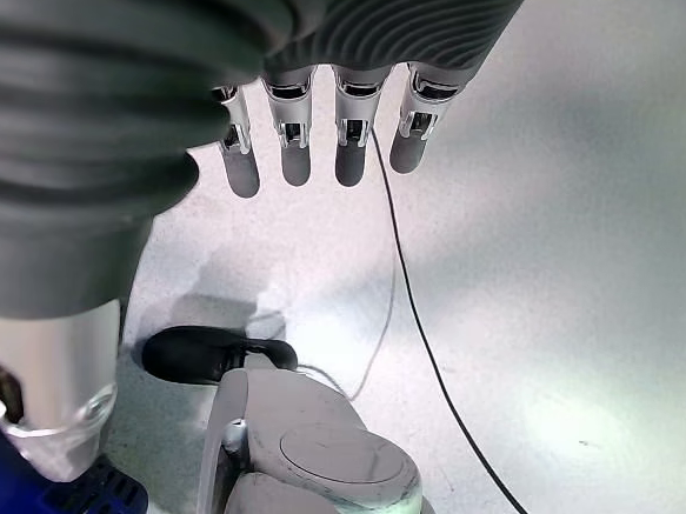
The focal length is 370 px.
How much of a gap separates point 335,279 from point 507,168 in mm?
318

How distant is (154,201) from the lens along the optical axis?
52mm

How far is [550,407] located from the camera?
22.18 inches

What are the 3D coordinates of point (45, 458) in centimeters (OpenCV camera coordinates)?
(-6.4, 4.3, 7.5)

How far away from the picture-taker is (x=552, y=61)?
25.32 inches

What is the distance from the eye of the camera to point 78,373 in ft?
0.21

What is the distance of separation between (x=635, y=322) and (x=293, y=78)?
2.258 feet

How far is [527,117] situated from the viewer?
0.62 metres

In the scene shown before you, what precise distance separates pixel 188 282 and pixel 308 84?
0.44m

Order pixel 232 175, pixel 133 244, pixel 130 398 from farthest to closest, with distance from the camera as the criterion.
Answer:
1. pixel 130 398
2. pixel 232 175
3. pixel 133 244

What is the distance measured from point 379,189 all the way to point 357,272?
131 millimetres

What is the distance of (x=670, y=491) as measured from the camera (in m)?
0.58

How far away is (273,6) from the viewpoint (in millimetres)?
50

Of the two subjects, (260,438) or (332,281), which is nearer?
(260,438)

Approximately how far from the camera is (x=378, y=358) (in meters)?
0.53

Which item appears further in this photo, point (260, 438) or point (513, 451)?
point (513, 451)

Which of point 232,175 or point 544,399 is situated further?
point 544,399

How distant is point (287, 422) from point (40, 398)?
0.526ft

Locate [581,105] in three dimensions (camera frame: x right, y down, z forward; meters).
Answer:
(0.382, -0.243, 0.638)

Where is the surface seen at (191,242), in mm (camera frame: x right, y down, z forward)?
(-218, -21, 521)

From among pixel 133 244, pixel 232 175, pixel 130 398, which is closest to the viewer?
pixel 133 244

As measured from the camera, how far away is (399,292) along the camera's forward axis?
21.76 inches

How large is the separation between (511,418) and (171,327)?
1.640 feet
